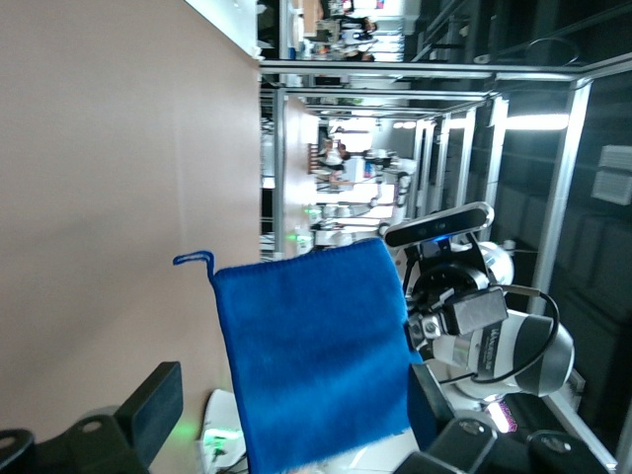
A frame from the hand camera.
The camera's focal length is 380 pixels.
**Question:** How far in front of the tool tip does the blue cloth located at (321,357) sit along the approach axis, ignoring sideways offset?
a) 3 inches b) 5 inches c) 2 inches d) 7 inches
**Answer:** c

